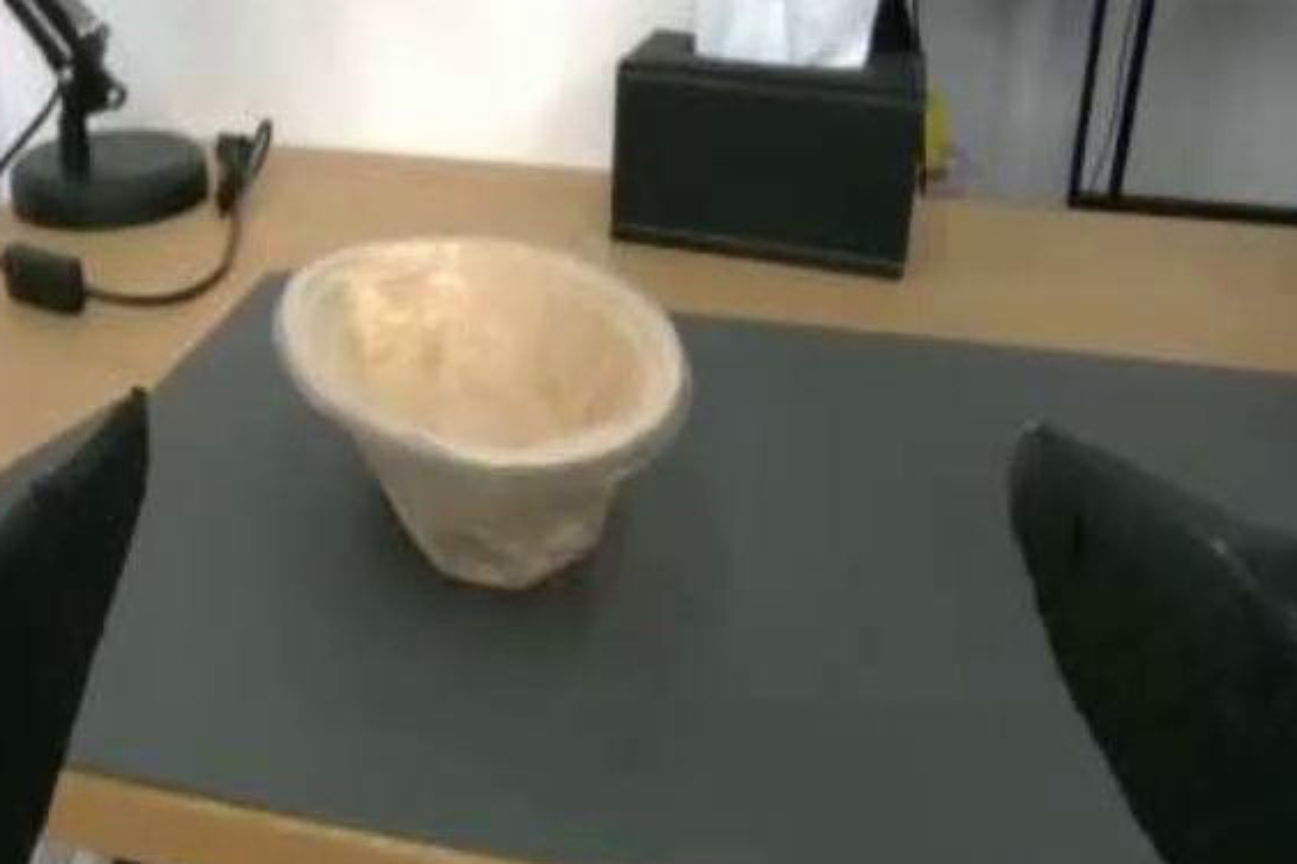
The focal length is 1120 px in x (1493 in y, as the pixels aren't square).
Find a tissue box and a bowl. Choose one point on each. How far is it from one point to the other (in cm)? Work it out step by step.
Tissue box: pixel (740, 157), depth ≈ 73.4 cm
Bowl: pixel (503, 376), depth ≈ 52.3 cm
Gap in the image plane ≈ 19.8 cm
Depth gap = 73.4 - 52.3 = 21.1 cm
Distance = √(gap in the image plane² + depth gap²) = √(19.8² + 21.1²) = 28.9 cm
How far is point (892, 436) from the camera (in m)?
0.55
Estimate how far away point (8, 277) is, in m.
0.69
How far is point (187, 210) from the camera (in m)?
0.83
